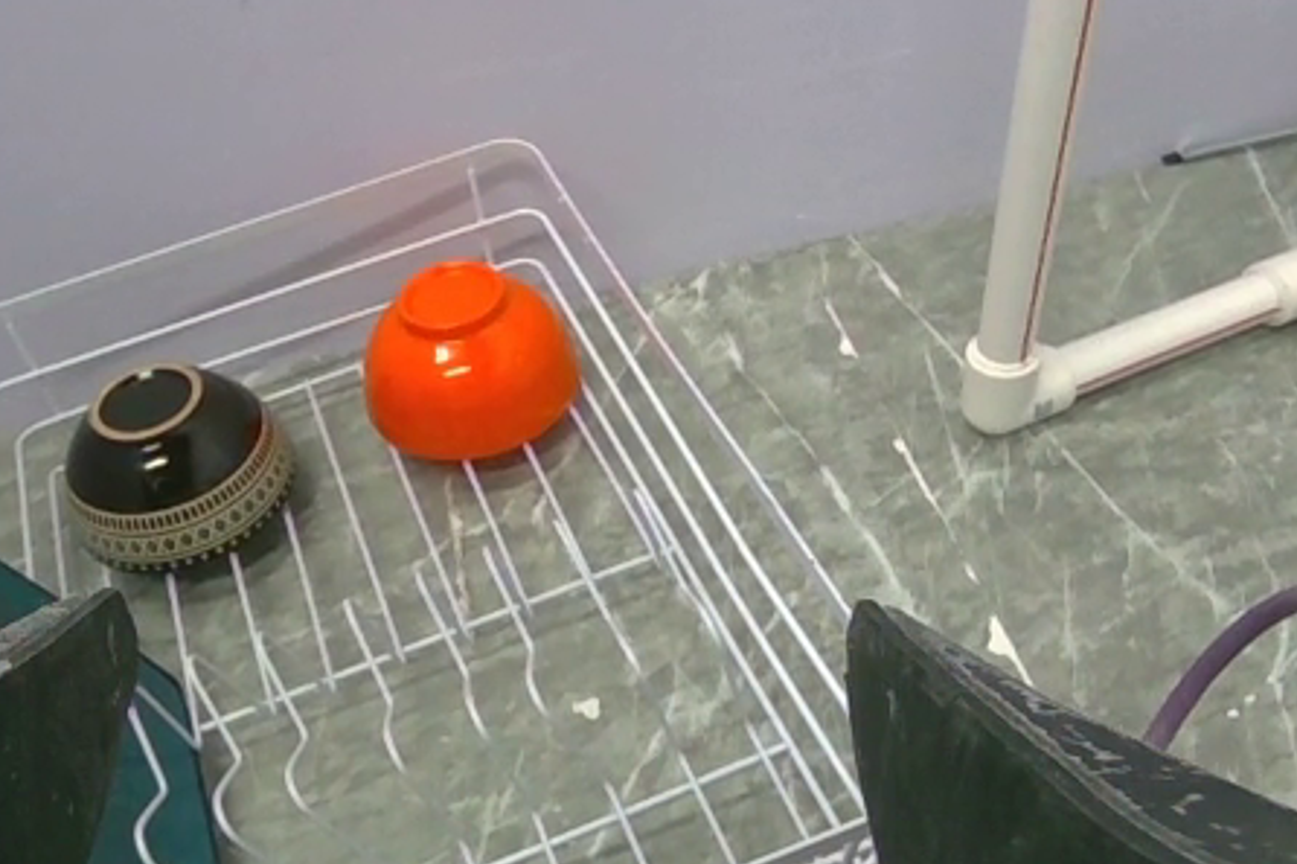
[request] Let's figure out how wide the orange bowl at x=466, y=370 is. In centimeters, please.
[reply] 10.2 cm
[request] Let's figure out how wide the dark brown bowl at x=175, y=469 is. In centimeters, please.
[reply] 10.1 cm
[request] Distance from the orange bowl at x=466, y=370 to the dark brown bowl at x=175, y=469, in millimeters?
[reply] 141 mm
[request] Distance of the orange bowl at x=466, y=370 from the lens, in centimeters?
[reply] 59.2 cm
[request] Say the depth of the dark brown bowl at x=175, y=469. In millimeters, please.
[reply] 571 mm
